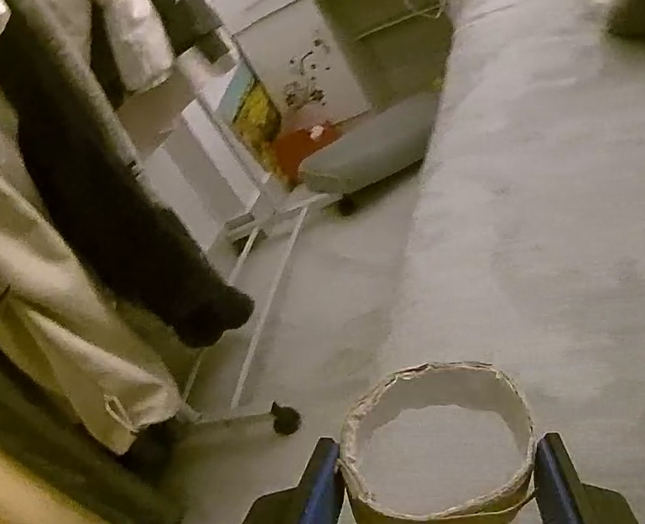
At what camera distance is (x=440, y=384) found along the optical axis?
12.7cm

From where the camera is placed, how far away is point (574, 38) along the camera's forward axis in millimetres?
441

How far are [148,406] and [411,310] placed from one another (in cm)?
45.2

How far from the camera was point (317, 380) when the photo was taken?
3.077 ft

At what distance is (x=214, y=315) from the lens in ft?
2.144

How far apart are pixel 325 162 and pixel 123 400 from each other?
2.993 ft

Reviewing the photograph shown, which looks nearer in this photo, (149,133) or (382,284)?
(382,284)

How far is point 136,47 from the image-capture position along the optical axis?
90.1 centimetres

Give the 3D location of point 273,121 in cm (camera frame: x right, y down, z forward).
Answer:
(-17.4, -46.5, 167.3)

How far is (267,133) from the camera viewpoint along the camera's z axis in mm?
1632

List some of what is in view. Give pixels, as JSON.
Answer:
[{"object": "empty cardboard tape ring", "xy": [440, 507]}]

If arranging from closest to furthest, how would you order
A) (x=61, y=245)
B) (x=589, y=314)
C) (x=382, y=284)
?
(x=589, y=314), (x=61, y=245), (x=382, y=284)

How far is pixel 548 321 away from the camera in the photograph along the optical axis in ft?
0.697

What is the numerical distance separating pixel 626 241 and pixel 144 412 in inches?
22.69

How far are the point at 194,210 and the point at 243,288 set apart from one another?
0.288 metres

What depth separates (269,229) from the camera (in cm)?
147.2

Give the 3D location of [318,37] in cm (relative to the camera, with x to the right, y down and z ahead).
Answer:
(-4.1, -70.4, 152.2)

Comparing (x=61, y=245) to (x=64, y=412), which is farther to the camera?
(x=64, y=412)
